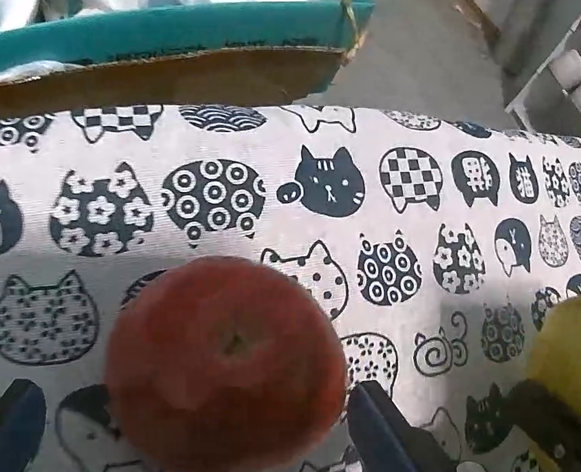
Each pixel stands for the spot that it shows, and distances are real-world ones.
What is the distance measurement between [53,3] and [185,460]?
1.185 feet

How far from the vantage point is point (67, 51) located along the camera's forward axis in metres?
0.247

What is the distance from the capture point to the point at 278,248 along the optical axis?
0.579ft

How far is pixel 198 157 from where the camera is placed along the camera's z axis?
169 millimetres

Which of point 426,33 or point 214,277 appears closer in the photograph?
point 214,277

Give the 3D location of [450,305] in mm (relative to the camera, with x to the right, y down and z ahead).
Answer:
(84, 34, 206)

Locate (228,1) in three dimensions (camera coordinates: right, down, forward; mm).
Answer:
(-40, -189, 302)

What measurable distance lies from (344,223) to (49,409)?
0.473 ft

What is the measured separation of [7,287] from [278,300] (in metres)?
0.103

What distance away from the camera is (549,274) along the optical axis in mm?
247

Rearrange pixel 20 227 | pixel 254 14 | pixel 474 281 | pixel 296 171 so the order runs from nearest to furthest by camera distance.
pixel 20 227, pixel 296 171, pixel 474 281, pixel 254 14

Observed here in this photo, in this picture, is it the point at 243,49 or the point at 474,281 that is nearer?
the point at 474,281

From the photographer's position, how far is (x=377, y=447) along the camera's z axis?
0.093 metres

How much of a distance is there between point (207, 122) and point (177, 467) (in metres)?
0.135

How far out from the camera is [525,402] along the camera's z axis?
5.55 inches

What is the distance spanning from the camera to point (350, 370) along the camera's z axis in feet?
0.576

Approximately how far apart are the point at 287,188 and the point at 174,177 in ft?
0.157

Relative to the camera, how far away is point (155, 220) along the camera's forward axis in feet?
0.522

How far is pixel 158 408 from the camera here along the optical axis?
95mm

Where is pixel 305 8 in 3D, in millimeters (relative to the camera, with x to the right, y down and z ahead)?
(21, -184, 309)

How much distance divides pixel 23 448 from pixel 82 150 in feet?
0.392

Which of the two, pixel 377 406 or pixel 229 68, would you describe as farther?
pixel 229 68

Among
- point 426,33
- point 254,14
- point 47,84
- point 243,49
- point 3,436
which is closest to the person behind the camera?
point 3,436
